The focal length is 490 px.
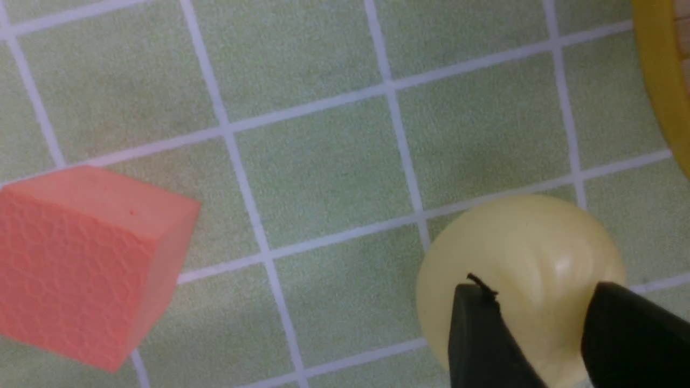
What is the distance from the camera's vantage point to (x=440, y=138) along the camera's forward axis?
142mm

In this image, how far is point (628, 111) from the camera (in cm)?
14.2

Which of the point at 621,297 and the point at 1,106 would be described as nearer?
the point at 621,297

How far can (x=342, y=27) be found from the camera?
0.446ft

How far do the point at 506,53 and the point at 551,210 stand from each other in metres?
0.048

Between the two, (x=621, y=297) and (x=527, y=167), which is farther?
(x=527, y=167)

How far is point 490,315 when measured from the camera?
0.326 feet

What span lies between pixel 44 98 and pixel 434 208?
4.55 inches

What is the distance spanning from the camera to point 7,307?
10.9 centimetres

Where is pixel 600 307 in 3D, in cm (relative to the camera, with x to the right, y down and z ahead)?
(5.5, 2.3, 10.6)

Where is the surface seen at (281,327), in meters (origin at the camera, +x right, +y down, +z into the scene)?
(-0.021, 0.040, 0.151)

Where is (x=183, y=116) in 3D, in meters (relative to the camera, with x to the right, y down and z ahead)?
(-0.047, -0.024, 0.139)

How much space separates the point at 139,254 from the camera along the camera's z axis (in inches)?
4.27

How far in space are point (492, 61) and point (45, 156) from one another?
0.130m

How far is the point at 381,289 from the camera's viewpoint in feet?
0.492

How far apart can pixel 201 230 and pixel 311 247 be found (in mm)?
33

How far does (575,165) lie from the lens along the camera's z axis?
14.5 centimetres

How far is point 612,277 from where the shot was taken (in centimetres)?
11.7

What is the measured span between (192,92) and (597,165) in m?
0.120

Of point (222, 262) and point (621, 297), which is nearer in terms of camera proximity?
point (621, 297)

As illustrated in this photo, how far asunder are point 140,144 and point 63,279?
46 millimetres
